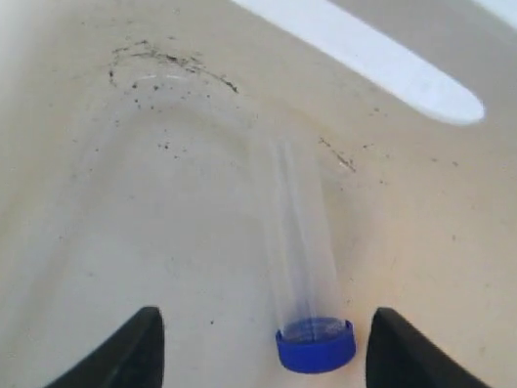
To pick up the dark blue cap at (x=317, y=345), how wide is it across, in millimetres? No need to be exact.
33 mm
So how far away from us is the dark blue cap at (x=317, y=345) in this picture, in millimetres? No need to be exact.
202 mm, roughly.
